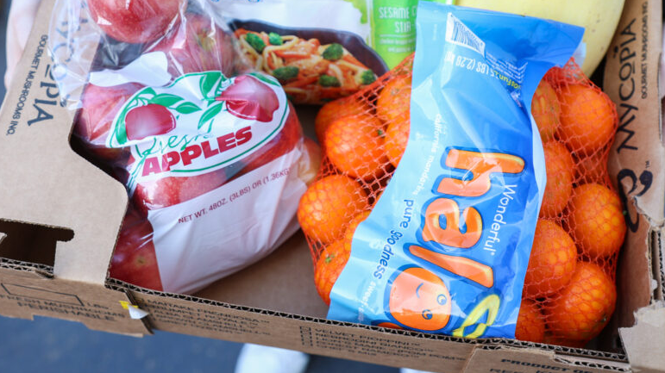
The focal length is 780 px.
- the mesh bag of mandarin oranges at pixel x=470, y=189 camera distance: 20.2 inches
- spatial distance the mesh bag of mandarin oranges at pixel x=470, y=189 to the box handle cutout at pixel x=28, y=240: 12.6 inches
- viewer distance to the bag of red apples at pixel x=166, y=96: 22.1 inches
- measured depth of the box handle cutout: 22.3 inches
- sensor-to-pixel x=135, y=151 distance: 21.5 inches
